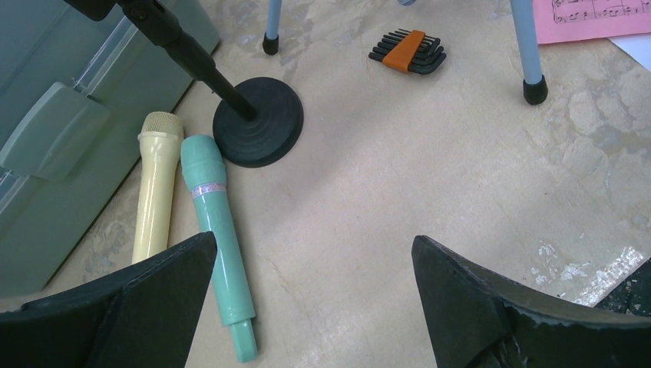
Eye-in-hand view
1. How far is the tan microphone @ (156,192) from me, looking through this camera?
A: 0.166 metres
B: 0.363 metres
C: 0.791 metres
B
2. camera to the round-base mic holder @ (256,130) distance pls
A: 2.460 metres
B: 0.692 metres
C: 1.305 metres
D: 0.367 metres
D
3. Which is farther out, pixel (394,156) or pixel (134,336)?
A: pixel (394,156)
B: pixel (134,336)
A
4. What distance is the teal microphone @ (215,222) from the camera at?
A: 0.334 metres
B: 0.662 metres
A
5. Where along the depth axis is pixel (349,342), counting from the camera?
A: 0.121 metres
B: 0.076 metres
C: 0.304 metres
D: 0.192 metres
C
6. need distance the teal microphone @ (215,222) to the round-base mic holder @ (256,130)
A: 0.203 metres
B: 0.110 metres
C: 0.377 metres
B
